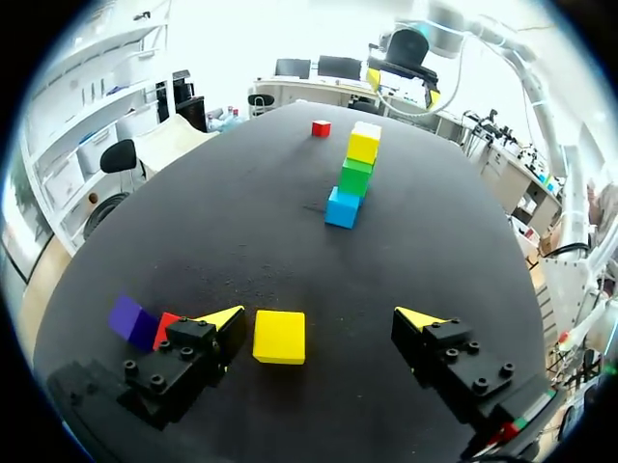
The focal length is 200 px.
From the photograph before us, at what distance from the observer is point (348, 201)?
0.670 ft

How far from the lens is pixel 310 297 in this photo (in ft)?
0.531

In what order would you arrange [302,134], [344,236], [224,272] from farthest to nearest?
[302,134]
[344,236]
[224,272]

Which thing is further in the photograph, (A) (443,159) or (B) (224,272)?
(A) (443,159)

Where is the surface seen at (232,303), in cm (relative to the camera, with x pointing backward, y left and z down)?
(-14.9, 7.0, 5.5)

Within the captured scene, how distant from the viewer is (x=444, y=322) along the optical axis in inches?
2.76

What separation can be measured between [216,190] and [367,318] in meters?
0.239

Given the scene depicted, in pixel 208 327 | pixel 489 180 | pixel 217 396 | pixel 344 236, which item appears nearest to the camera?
pixel 208 327

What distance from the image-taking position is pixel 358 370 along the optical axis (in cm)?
12.3

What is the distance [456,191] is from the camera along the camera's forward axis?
32.9cm

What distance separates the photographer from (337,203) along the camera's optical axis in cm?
20.1

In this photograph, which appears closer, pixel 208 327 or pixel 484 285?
pixel 208 327

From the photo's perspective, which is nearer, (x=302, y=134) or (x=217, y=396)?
(x=217, y=396)

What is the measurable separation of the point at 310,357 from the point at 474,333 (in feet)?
0.532

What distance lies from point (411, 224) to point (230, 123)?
210.6 centimetres

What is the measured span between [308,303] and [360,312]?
4.3 centimetres

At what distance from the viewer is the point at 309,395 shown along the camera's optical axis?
0.352 ft

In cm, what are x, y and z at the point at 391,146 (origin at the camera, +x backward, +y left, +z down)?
(-43.5, -17.6, -21.7)

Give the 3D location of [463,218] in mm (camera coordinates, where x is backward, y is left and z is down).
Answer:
(-267, -233, -28)

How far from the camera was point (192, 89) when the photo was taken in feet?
4.049

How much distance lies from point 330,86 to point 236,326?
2.654m

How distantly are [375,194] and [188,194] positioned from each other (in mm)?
263

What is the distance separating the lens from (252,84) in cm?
225.3
